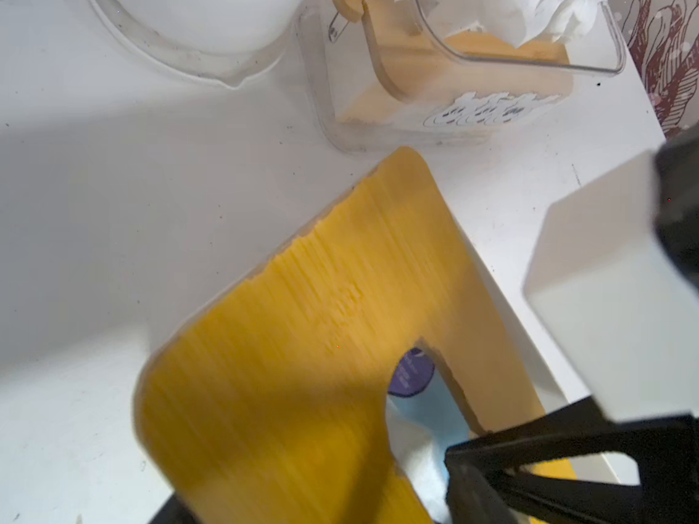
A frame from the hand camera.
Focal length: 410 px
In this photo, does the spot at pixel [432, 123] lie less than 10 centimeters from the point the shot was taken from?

No.

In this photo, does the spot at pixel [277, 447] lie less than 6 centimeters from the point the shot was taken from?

No.

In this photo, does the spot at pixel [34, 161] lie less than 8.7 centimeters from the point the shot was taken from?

No.

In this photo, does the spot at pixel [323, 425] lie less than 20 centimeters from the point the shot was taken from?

Yes.

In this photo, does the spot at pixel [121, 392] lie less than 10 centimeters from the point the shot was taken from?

No.

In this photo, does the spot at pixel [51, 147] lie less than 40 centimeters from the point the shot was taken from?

Yes.

